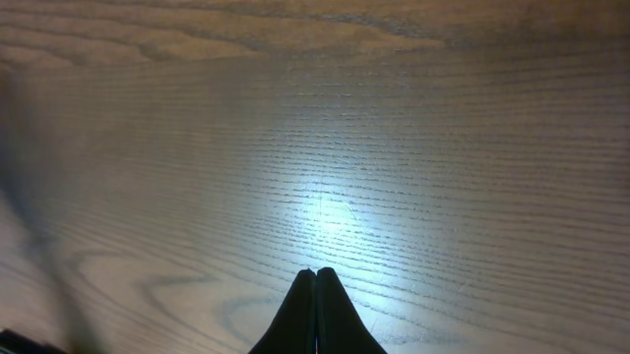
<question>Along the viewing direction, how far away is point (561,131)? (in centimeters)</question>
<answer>roughly 15.3 cm</answer>
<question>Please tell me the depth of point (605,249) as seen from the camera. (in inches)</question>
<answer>roughly 6.3 in</answer>
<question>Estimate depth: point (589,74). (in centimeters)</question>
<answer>roughly 14.3 cm</answer>
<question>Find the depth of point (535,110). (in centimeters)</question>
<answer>roughly 15.4 cm</answer>
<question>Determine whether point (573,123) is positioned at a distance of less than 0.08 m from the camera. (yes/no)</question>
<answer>no</answer>
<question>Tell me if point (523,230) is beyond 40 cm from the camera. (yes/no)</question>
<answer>no</answer>
